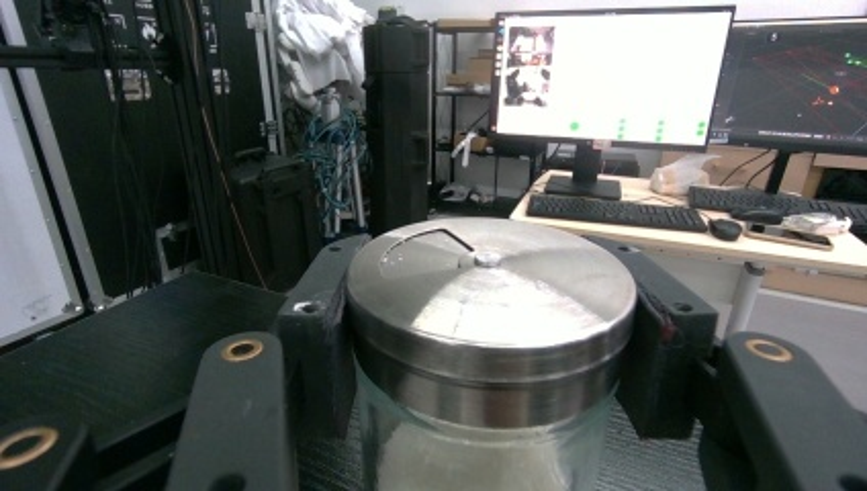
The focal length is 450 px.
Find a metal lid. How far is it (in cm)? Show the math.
Location: (491, 301)
Edge pixels: (352, 323), (630, 323)
Span in the image = 630 − 352 = 278 px
Real span ≈ 4.6 cm
Depth = focal length × real span ÷ span in the image = 450 × 4.6 ÷ 278 = 7.4 cm
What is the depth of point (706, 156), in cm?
132.0
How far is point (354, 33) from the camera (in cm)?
261.2
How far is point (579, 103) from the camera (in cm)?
126.0
